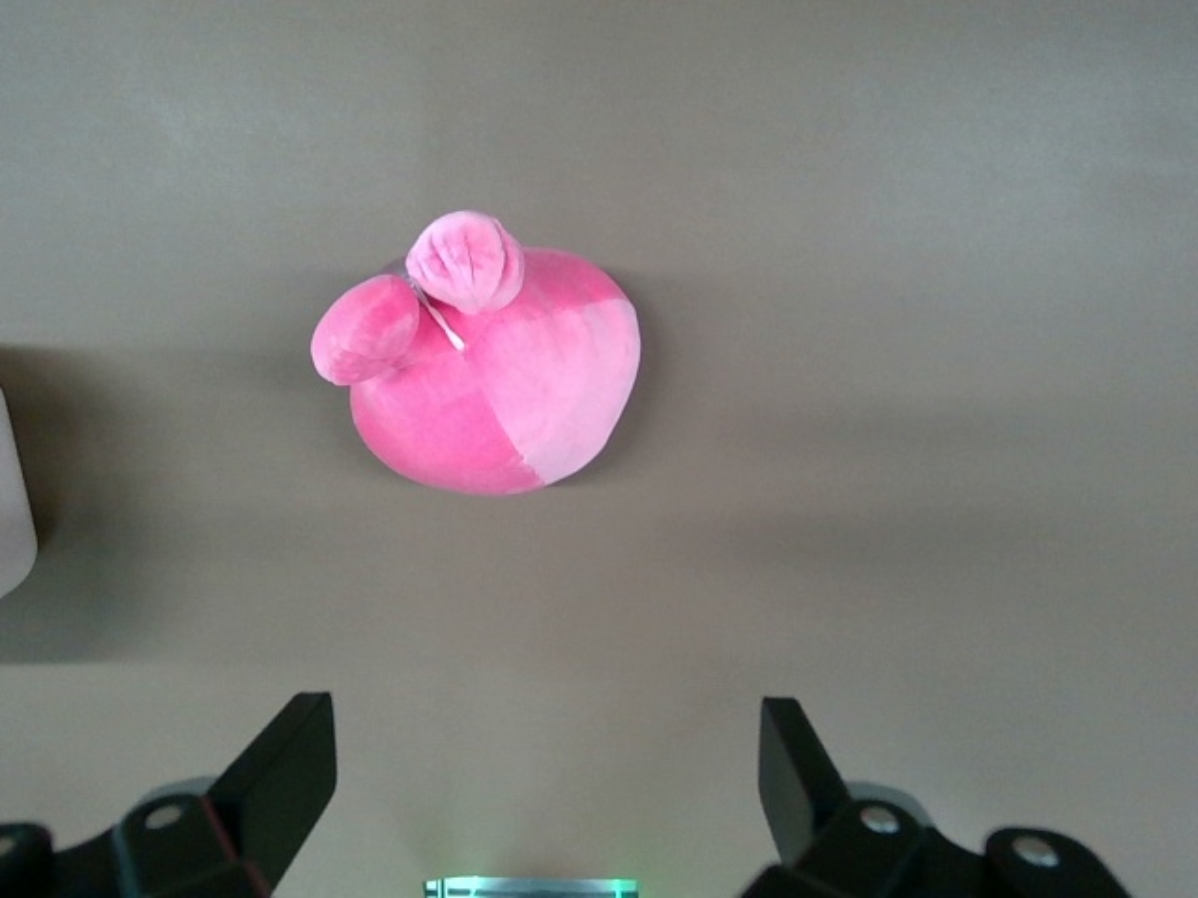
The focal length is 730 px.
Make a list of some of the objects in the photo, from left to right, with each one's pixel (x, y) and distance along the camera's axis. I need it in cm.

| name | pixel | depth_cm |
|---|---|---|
| white plastic object | [17, 537] | 51.8 |
| pink plush toy | [493, 363] | 37.9 |

